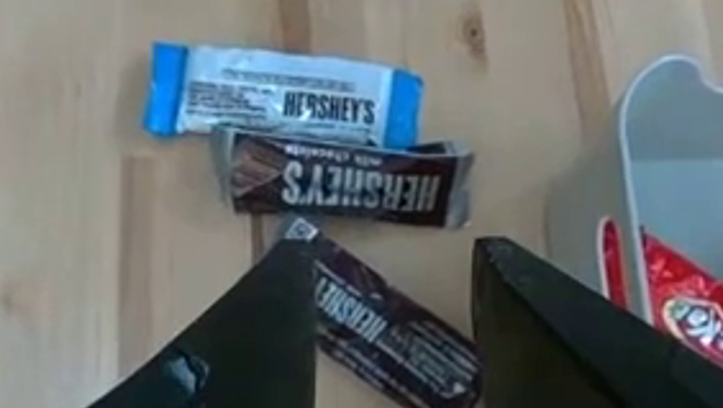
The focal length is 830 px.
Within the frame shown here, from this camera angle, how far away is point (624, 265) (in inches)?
8.47

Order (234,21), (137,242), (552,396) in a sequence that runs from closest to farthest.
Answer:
(552,396)
(137,242)
(234,21)

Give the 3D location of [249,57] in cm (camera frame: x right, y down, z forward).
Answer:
(-3.8, -5.0, 28.3)

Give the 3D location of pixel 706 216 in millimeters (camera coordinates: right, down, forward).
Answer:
(120, 4, 295)

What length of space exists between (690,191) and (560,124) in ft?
0.166

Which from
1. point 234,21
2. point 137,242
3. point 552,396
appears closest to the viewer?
point 552,396

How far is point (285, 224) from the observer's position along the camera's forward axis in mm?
278

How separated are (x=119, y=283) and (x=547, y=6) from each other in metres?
0.185

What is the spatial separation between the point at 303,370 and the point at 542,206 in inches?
8.69

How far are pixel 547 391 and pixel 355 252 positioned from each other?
20.1 centimetres

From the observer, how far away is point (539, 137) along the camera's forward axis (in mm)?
300

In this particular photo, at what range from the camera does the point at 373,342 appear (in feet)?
0.872

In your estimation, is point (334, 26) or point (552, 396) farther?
point (334, 26)

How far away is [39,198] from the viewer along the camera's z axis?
27.4 centimetres

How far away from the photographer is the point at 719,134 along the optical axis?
27.9 cm

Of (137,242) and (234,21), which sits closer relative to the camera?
(137,242)

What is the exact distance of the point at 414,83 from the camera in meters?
0.294

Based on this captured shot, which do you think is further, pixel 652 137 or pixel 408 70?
pixel 408 70

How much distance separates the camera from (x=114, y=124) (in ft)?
0.929

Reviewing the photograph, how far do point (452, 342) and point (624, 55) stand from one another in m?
0.129

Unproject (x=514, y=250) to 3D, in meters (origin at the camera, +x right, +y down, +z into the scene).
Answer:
(0.019, 0.005, 0.103)

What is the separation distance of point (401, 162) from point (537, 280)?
18.4 cm

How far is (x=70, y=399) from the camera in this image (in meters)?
0.260
